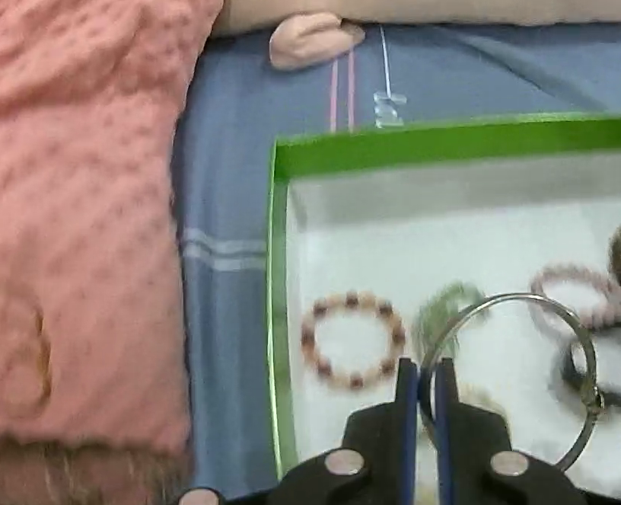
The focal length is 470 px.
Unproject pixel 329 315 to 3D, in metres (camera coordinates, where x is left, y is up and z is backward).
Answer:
(-0.011, -0.037, -0.278)

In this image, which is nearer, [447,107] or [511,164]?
[511,164]

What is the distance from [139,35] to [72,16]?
56 millimetres

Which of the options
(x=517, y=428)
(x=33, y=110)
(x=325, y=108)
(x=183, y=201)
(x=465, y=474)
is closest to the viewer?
(x=465, y=474)

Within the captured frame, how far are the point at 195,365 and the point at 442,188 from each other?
0.188 m

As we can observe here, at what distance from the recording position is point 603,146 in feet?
0.822

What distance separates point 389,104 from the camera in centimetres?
36.0

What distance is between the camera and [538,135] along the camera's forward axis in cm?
24.7

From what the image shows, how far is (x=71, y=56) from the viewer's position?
0.267m

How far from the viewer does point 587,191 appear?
0.930 feet

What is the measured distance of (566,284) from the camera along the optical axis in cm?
25.9

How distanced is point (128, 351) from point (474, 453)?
0.190m

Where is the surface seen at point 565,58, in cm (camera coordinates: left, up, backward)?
(-22.9, 18.5, -36.2)

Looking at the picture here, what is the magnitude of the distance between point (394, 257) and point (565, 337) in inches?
4.62

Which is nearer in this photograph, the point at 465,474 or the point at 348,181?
the point at 465,474

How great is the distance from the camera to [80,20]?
0.277 meters

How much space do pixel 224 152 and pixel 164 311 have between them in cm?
15.0

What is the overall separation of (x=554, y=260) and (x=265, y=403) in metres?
0.199

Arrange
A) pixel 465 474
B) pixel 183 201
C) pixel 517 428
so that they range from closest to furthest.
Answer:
pixel 465 474, pixel 517 428, pixel 183 201

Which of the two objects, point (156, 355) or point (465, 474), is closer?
point (465, 474)

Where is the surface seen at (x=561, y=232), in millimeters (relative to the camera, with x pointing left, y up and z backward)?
(-164, 14, -277)

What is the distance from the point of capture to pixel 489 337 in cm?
25.4

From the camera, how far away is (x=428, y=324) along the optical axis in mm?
256
